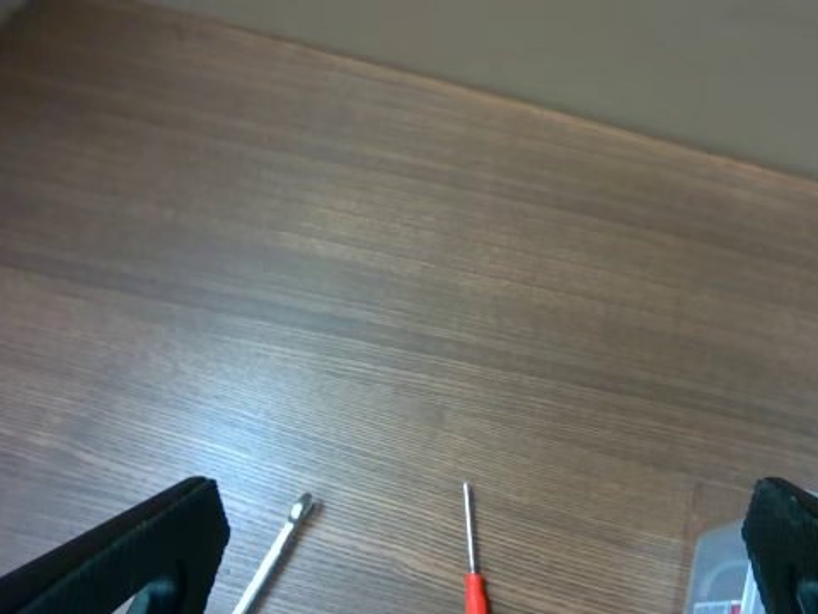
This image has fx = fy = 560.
Mirror this picture across its horizontal midline: is the bin at pixel 720,572 now left or right of centre?
right
If the frame stays fixed, which way must the picture move to put the silver shaft at pixel 282,550 in the centre, left or right?
right
Does moving the silver shaft at pixel 282,550 to the image centre require decreasing its x-coordinate?
no
